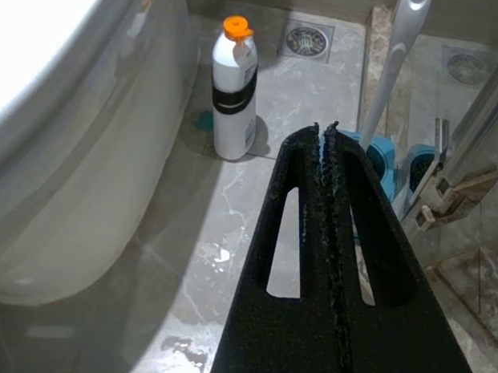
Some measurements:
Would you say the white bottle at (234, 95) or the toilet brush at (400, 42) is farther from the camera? the white bottle
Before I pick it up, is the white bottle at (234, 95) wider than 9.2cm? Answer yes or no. no
